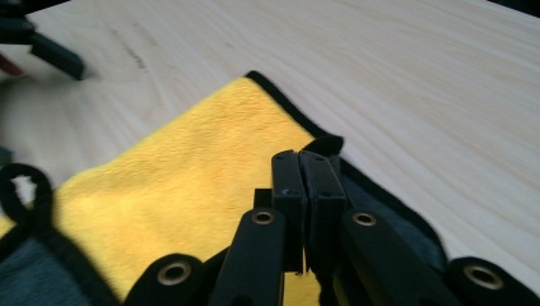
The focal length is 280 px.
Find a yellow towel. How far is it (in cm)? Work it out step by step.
Position in the image: (158, 204)
Edges: (85, 250), (297, 124)
Size in pixels = sqrt((297 - 85)**2 + (250 - 124)**2) = 247 px
Real size ~ 14.8 cm
Depth = focal length * real size / size in pixels = 280 * 14.8 / 247 = 16.8 cm
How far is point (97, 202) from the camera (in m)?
0.17
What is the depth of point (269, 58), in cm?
26.0
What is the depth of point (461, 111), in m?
0.21
